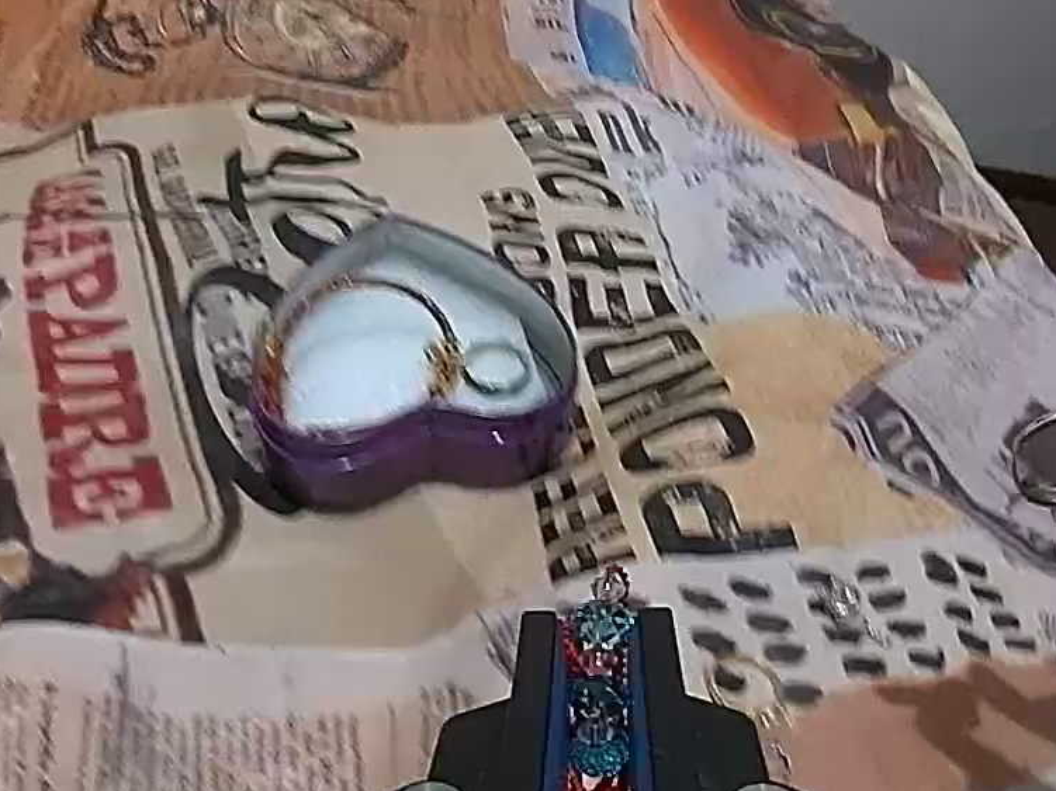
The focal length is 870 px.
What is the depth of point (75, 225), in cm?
29.9
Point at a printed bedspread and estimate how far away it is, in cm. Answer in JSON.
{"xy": [34, 596], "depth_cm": 19.3}
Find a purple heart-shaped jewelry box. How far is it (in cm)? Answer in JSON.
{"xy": [338, 469], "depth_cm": 24.1}
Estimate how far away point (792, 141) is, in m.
0.621
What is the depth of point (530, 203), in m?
0.363
